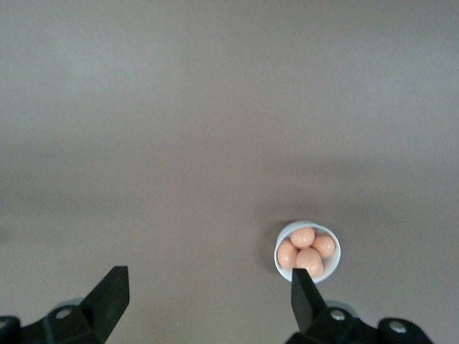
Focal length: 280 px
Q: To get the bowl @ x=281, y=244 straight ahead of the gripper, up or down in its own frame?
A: down
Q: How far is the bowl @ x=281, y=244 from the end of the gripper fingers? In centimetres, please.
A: 35.8 centimeters
